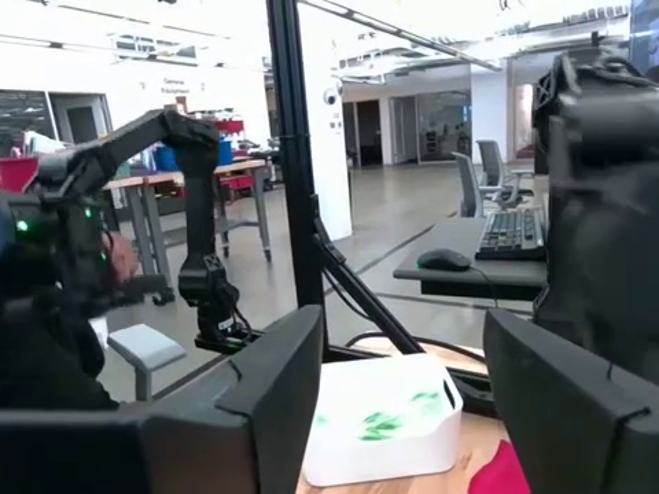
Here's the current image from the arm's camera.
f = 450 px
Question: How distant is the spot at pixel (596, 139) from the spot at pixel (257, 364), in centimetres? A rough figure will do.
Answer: 26 cm

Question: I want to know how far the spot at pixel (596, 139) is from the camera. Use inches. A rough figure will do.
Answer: 10 in

